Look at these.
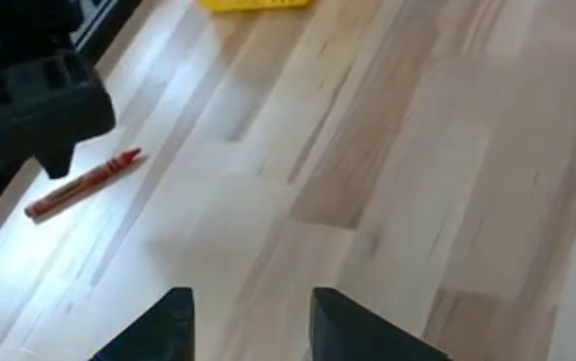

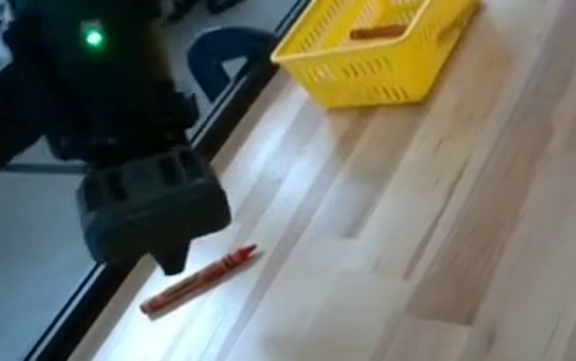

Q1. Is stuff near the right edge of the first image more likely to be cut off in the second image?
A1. Yes.

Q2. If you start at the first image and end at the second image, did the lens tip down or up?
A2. Up.

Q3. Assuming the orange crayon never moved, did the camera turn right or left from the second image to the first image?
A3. Right.

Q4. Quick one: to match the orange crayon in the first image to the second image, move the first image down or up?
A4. Down.

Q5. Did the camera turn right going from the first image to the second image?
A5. No.

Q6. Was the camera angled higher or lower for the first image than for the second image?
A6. Lower.

